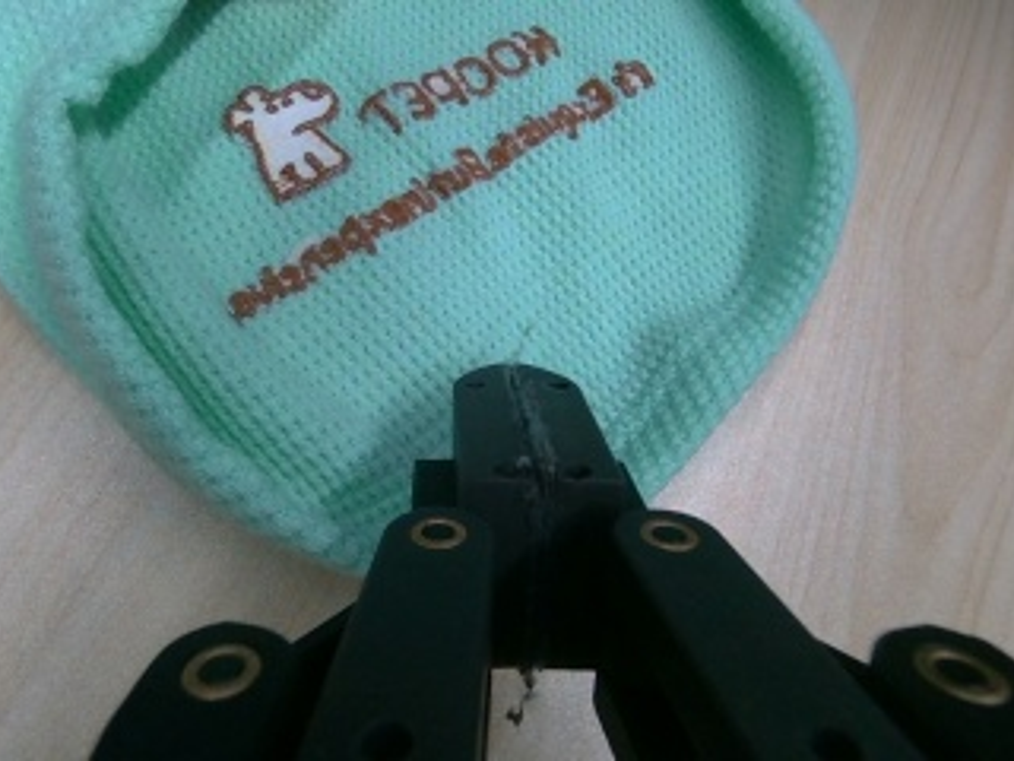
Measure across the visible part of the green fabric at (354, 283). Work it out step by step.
Real span: about 13.6 cm
Edges: (4, 283), (815, 283)
Span in the image = 815 - 4 = 811 px
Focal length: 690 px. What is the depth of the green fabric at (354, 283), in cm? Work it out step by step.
Depth = focal length * real span / span in the image = 690 * 13.6 / 811 = 11.6 cm
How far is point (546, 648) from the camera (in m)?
0.077
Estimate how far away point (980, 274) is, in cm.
14.3
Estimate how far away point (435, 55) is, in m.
0.132
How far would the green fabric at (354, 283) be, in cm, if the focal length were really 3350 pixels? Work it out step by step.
Depth = focal length * real span / span in the image = 3350 * 13.6 / 811 = 56.2 cm
